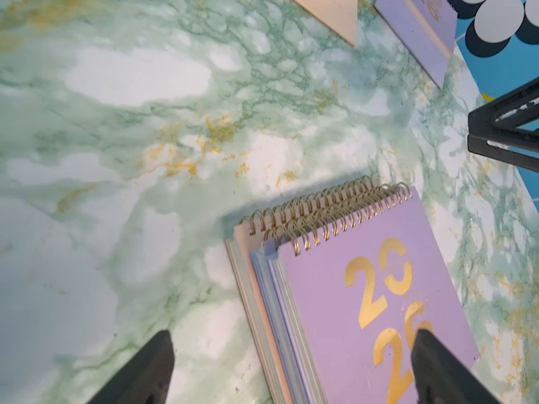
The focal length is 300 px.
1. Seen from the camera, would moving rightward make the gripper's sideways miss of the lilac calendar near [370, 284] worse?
no
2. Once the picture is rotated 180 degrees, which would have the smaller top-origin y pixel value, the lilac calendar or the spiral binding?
the lilac calendar
